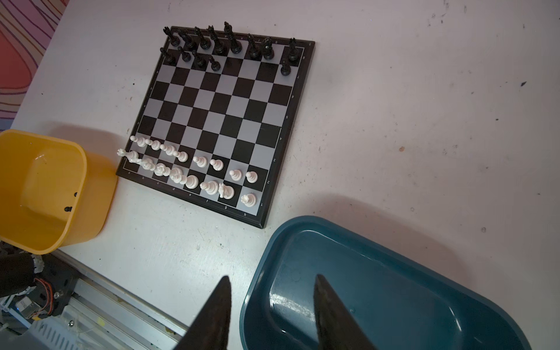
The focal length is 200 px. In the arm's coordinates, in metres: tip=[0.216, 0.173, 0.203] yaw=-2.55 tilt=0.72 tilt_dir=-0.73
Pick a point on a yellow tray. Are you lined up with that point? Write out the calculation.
Yellow tray: at (97, 187)
Spot straight below the gripper: (296, 243)
Gap right in the picture ~ -0.317 m
Gap up in the picture ~ 0.082 m
Picture right, in the arm's axes = (cos(yaw), sin(yaw)) = (cos(-2.55), sin(-2.55)) = (-0.830, -0.558)
Picture up, in the arm's axes = (-sin(yaw), cos(yaw)) = (0.558, -0.830)
Move = gap right * picture right + gap up * picture up = -0.317 * (-0.830, -0.558) + 0.082 * (0.558, -0.830) = (0.309, 0.109) m
Target = tip + move = (0.216, 0.173) + (0.309, 0.109) = (0.525, 0.282) m
Distance to move = sqrt(0.309**2 + 0.109**2) = 0.328 m
Lined up (within 0.02 m)? 0.328 >= 0.02, so no
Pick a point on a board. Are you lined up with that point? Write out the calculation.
Board: at (218, 111)
Spot straight below the gripper: (296, 243)
Gap right in the picture ~ -0.120 m
Gap up in the picture ~ 0.195 m
Picture right, in the arm's axes = (cos(yaw), sin(yaw)) = (cos(-2.55), sin(-2.55)) = (-0.830, -0.558)
Picture up, in the arm's axes = (-sin(yaw), cos(yaw)) = (0.558, -0.830)
Move = gap right * picture right + gap up * picture up = -0.120 * (-0.830, -0.558) + 0.195 * (0.558, -0.830) = (0.208, -0.095) m
Target = tip + move = (0.216, 0.173) + (0.208, -0.095) = (0.424, 0.078) m
Distance to move = sqrt(0.208**2 + (-0.095)**2) = 0.229 m
Lined up (within 0.02 m)? 0.229 >= 0.02, so no
